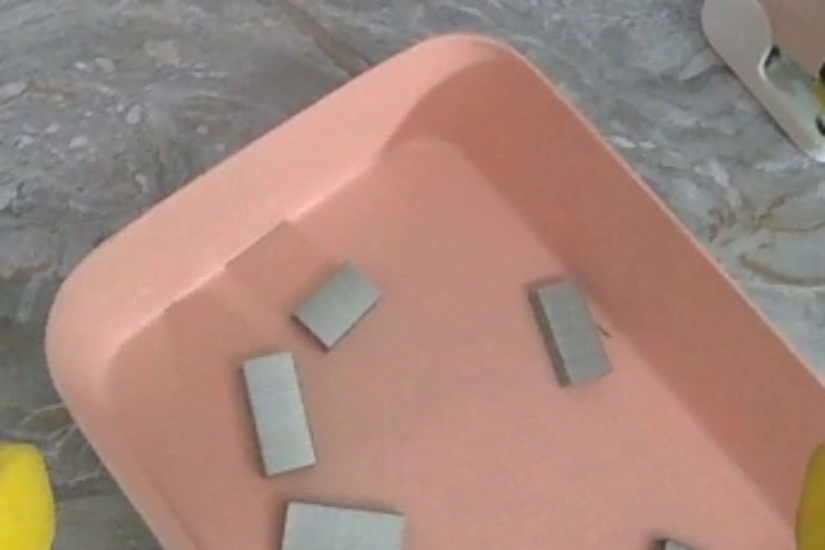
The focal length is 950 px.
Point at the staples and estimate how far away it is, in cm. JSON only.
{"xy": [276, 408], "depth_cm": 22.0}
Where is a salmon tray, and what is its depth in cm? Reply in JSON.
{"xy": [145, 288], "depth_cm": 22.3}
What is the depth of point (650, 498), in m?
0.236
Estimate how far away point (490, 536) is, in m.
0.223
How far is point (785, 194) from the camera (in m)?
0.290
